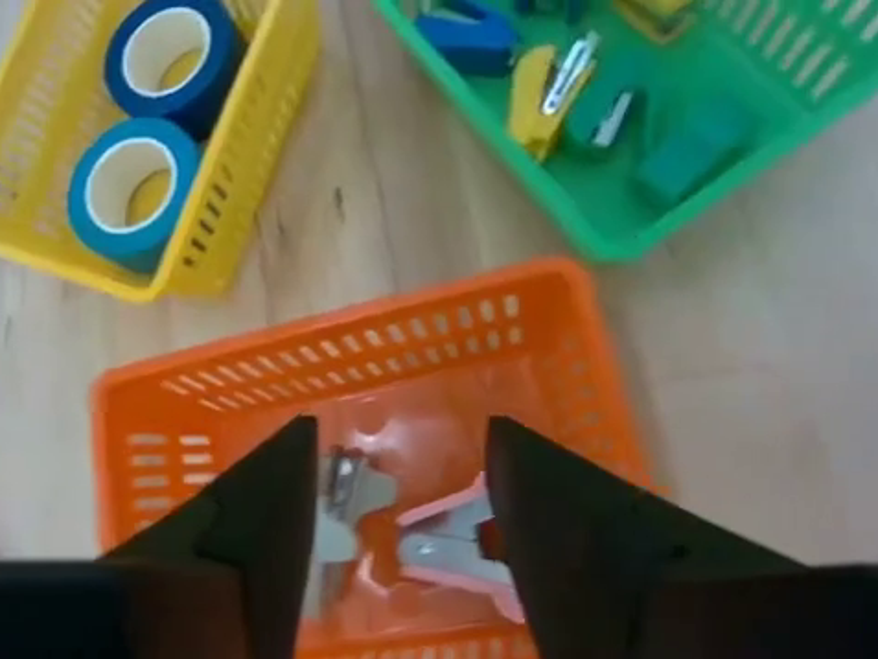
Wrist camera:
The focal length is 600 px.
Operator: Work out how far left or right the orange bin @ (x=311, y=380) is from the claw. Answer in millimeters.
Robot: left: 24 mm
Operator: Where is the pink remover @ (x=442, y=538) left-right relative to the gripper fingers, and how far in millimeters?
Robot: right: 18 mm
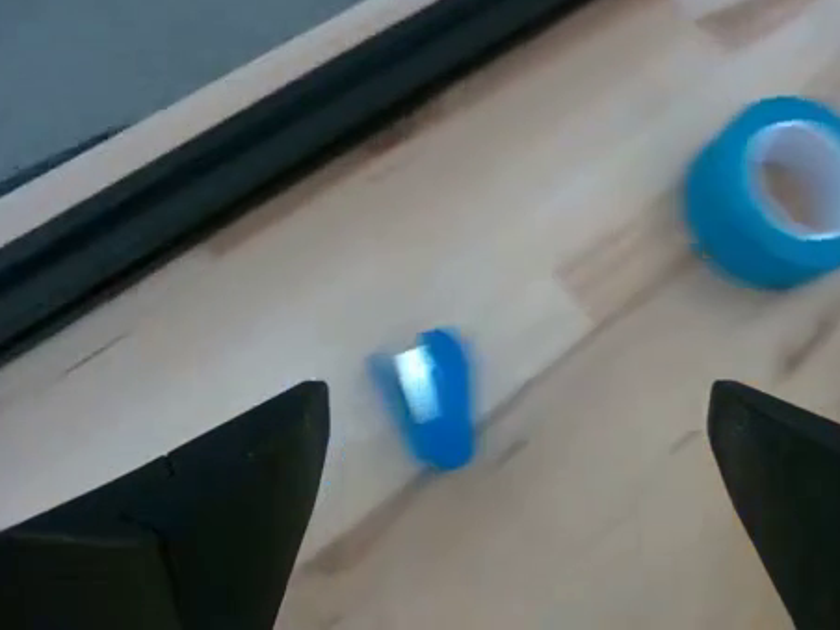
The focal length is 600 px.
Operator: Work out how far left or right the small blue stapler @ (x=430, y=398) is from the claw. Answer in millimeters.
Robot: left: 21 mm
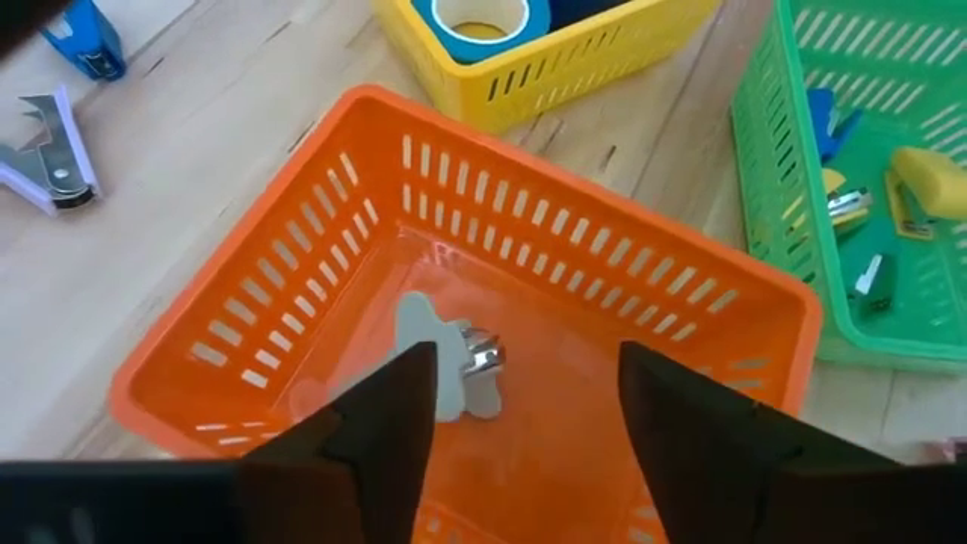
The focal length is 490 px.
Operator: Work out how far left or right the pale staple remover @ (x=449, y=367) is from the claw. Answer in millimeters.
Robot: left: 20 mm
